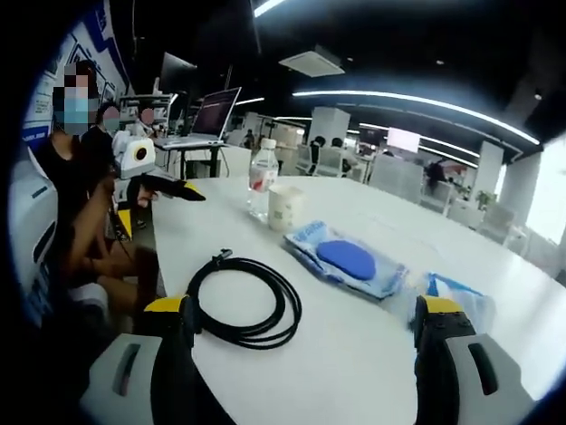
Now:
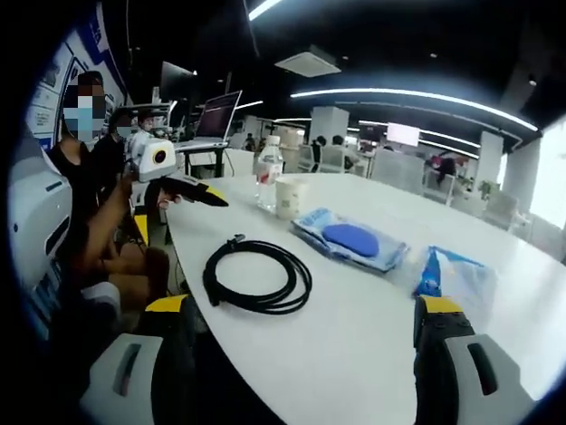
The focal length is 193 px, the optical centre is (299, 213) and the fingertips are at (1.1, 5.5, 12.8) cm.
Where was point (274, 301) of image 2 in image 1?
[259, 333]
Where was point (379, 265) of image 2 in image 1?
[375, 292]
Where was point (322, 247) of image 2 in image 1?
[315, 268]
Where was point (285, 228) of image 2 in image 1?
[277, 243]
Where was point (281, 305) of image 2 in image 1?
[265, 339]
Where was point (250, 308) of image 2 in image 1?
[232, 341]
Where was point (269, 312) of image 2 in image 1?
[252, 346]
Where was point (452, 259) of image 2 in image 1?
[452, 288]
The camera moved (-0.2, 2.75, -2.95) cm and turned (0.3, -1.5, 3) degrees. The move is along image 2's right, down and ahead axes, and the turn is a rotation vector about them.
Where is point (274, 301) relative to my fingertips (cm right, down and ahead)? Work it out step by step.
In image 1: (259, 333)
Lens distortion: too large to triangulate
Depth by eye ≈ 19.5 cm
Right of the camera ≈ -2.8 cm
Down from the camera ≈ 9.7 cm
Offset = (right, down, depth) - fingertips = (-2.8, 9.7, 19.5) - (1.1, 5.5, 12.8) = (-3.9, 4.2, 6.7) cm
Between the fingers? no
